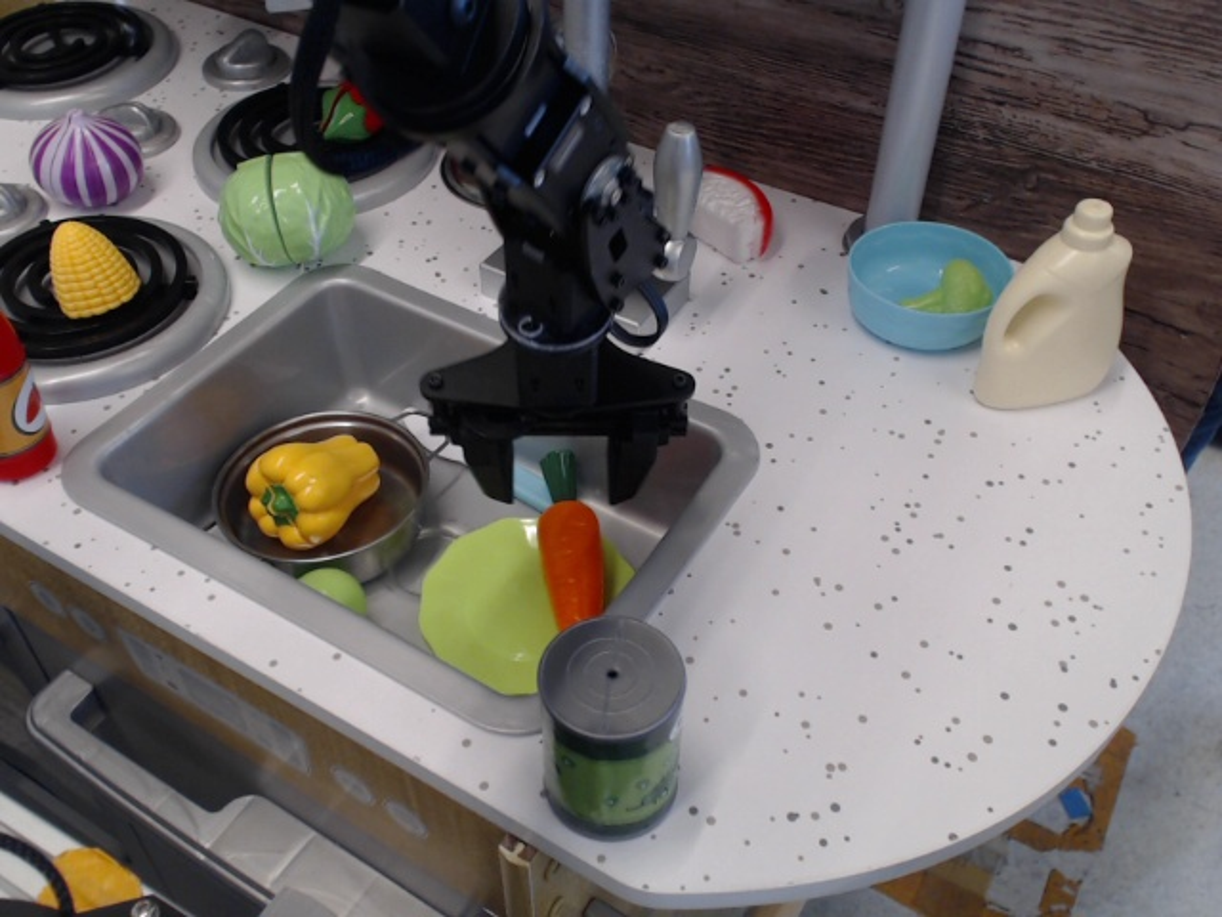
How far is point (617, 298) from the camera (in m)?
0.38
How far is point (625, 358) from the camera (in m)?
0.44
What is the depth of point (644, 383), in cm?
43.6
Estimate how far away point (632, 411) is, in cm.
44.2
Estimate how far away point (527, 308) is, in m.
0.39
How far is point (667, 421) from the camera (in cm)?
44.8
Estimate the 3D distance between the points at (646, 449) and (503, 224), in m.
0.11
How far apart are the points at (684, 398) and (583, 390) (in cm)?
4.0
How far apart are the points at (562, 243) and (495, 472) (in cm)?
12.3
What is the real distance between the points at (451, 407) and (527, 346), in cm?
7.1
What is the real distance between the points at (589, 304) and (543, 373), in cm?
3.9
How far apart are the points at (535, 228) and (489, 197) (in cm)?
1.8
